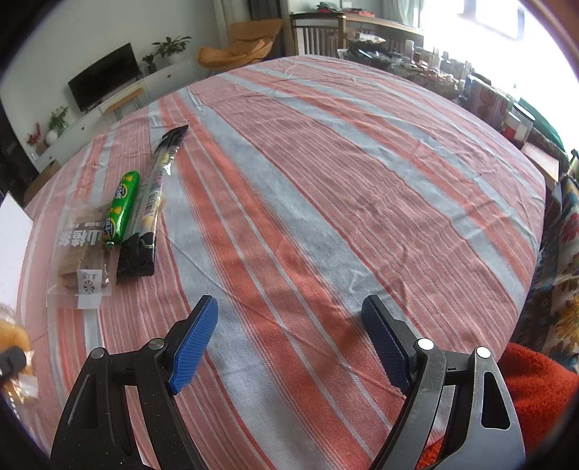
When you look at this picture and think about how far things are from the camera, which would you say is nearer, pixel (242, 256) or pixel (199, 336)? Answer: Pixel (199, 336)
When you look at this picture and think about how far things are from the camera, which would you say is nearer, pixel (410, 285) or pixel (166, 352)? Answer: Pixel (166, 352)
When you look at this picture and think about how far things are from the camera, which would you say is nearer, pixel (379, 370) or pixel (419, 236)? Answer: Pixel (379, 370)
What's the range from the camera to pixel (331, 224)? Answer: 15.1 centimetres
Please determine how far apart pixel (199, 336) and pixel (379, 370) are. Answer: 9.2 centimetres
